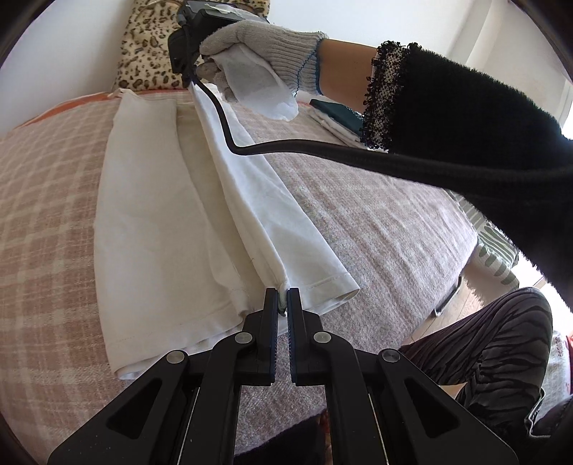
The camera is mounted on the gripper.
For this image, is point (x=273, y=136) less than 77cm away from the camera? yes
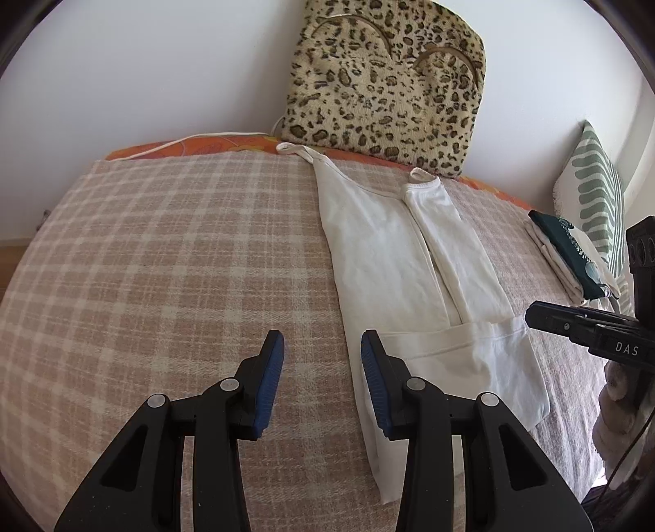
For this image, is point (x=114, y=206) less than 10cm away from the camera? no
